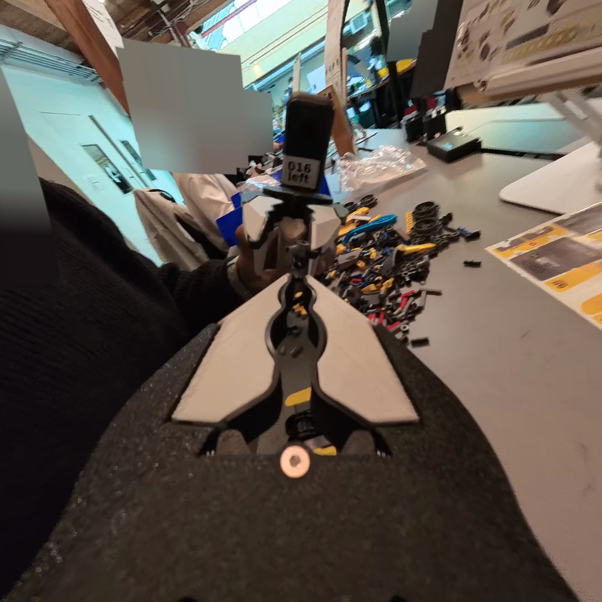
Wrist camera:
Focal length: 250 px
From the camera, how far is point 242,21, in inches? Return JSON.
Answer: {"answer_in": 191.2}
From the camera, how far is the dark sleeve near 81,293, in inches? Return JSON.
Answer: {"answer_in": 9.7}
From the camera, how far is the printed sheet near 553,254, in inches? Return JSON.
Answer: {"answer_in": 9.4}
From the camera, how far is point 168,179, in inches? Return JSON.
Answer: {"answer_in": 192.9}
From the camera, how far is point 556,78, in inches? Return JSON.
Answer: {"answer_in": 8.1}
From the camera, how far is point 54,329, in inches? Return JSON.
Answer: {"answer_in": 8.3}
